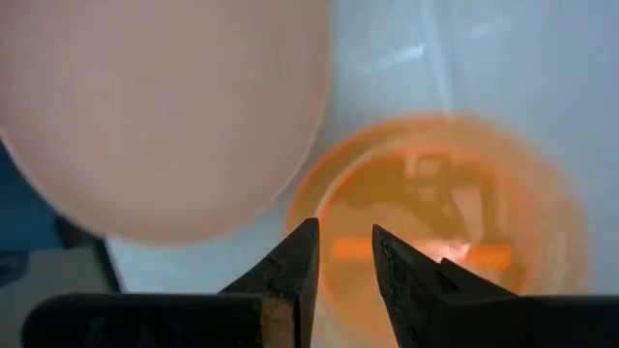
1. Camera view: the small orange plate at pixel (x=455, y=213) left or right of the gripper?
right
2. How much further along its pointing direction must the tool tip go to reach the level of the small orange plate at pixel (x=455, y=213)?
about 61 mm
